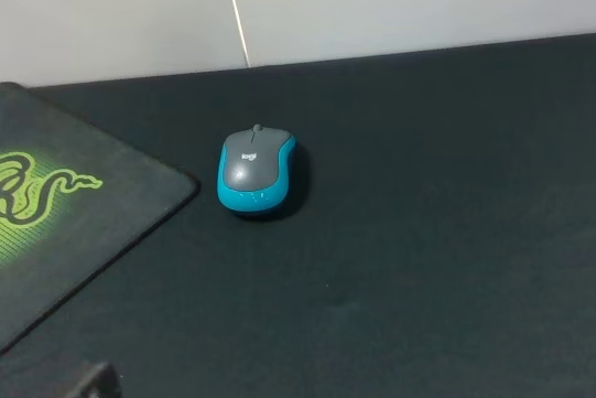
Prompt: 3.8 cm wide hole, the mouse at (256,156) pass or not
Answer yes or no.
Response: No.

